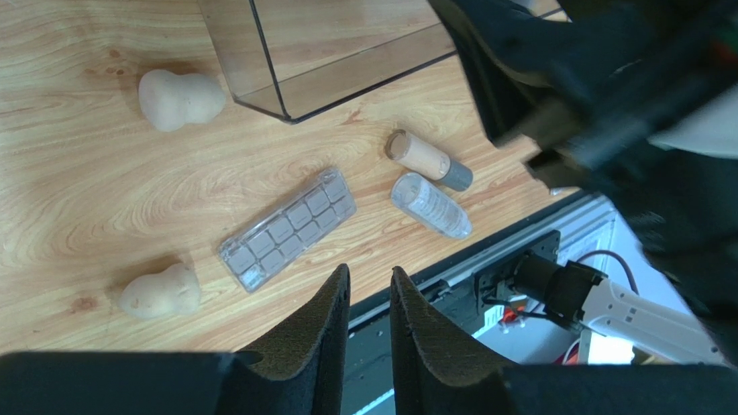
<question>how far between the palette at column 287, row 228 and point column 408, row 5
Roughly is fine. Tell me briefly.</question>
<answer>Straight line: 234 millimeters.</answer>
<question>how far between point column 701, row 192 and point column 735, row 219
Roughly is fine. Tell me briefly.</question>
<answer>Straight line: 12 millimeters.</answer>
<question>how far between point column 341, row 108 and point column 666, row 208
Roughly is fine. Tell me briefly.</question>
<answer>Straight line: 307 millimeters.</answer>
<question>how far between point column 490, row 194 and point column 242, row 133
Roughly is fine. Tell me briefly.</question>
<answer>Straight line: 348 millimeters.</answer>
<question>camera to the palette at column 287, row 228 distance pls
Roughly is fine. Tell me briefly.</question>
<answer>Close to 386 millimeters.</answer>
<question>Point column 341, row 108 or point column 666, row 208: which one is nearer the camera? Answer in a sentence.</question>
<answer>That's point column 666, row 208.</answer>
<question>Are the camera and point column 490, row 194 more than 1000 millimeters apart? Answer yes or no.</question>
<answer>no</answer>
